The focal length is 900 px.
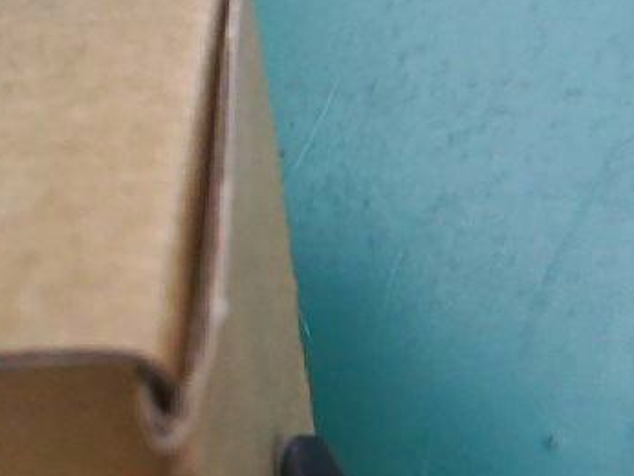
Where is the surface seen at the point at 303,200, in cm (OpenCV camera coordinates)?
(-0.4, -1.2, 27.9)

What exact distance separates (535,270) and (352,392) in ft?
0.206

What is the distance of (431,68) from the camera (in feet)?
0.925

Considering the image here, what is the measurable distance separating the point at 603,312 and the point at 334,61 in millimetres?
110

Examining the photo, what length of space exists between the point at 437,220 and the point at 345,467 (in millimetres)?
77

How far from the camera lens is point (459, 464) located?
0.256 meters

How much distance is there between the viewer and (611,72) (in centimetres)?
27.3

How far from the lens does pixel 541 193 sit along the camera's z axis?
268mm

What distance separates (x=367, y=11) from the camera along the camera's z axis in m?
0.290

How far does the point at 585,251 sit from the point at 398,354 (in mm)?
59

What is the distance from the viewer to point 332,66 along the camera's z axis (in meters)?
0.287

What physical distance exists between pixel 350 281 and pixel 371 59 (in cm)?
7.0

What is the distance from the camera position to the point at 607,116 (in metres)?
0.270

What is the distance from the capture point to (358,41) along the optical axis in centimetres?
28.8

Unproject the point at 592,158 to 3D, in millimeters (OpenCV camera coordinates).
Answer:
(78, -22, 268)

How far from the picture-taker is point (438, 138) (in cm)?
27.7

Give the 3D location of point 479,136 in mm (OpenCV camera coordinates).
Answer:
(48, -30, 275)

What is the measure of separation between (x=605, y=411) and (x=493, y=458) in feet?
0.106
